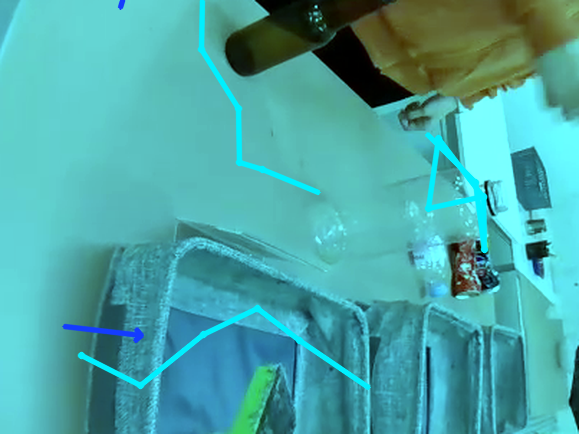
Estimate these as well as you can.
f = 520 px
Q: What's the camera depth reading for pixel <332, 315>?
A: About 54 centimetres.
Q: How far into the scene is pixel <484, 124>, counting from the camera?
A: That's 157 centimetres.
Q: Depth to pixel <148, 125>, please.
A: 45 centimetres.
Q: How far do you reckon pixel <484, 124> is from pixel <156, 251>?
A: My estimate is 144 centimetres.
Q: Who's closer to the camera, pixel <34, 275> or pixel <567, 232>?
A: It looks like pixel <34, 275> is nearer.
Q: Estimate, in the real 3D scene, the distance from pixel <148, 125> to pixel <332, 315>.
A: Somewhere around 27 centimetres.
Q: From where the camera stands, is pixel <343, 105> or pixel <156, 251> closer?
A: Pixel <156, 251> sits closer.
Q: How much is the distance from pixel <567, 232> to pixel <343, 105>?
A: roughly 332 centimetres
